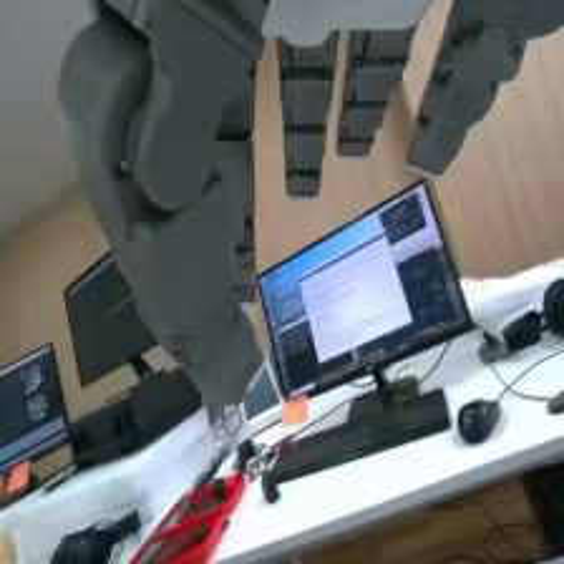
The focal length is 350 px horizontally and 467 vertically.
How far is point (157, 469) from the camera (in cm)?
100.3
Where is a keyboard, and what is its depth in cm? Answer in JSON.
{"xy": [358, 441], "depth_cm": 76.7}
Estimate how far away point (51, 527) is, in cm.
101.8
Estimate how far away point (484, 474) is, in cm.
53.8
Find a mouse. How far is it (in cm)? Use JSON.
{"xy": [479, 421], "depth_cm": 59.3}
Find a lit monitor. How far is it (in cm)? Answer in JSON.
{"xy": [346, 303], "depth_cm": 99.1}
